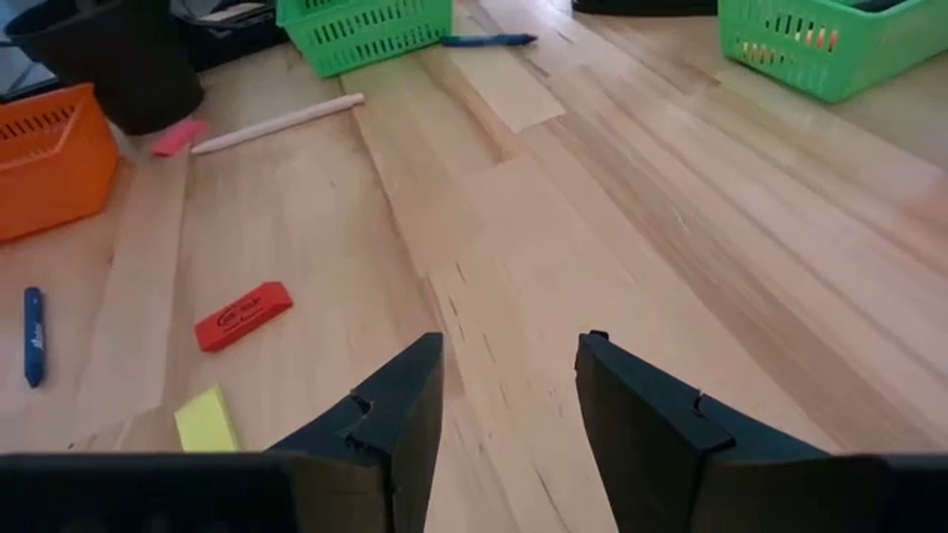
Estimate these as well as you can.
Suppose you tipped the photo onto its side so its top edge faced right. Which of the pink eraser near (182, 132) or the blue crayon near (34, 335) would sit nearer the left edge?
[A] the blue crayon
[B] the pink eraser
[A]

Suppose the left side of the image were blacked out. Would the blue crayon be hidden?
[A] no
[B] yes
[B]

Seen from the camera, to align the gripper with the pink eraser, should I move the pink eraser right or left?
[A] left
[B] right
[B]

Turning the picture 90 degrees clockwise into portrait, which half would hold the pink eraser, the top or bottom?
[A] bottom
[B] top
[B]

Sorting objects by depth in ascending order, with depth measured from the camera, which comes first, the blue crayon or the pink eraser?
[A] the pink eraser
[B] the blue crayon
[B]

Suppose the robot wants the blue crayon dead centre in its view. Should it rotate the camera right or left?
[A] left
[B] right
[A]

